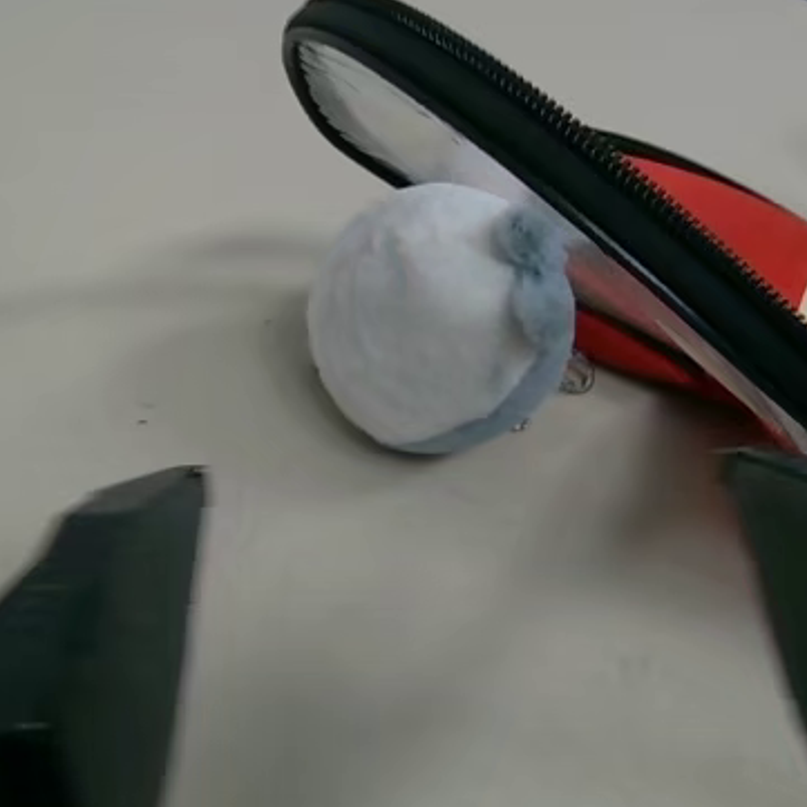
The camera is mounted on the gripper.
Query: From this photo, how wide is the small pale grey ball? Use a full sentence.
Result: Edge to edge, the small pale grey ball spans 65 millimetres.
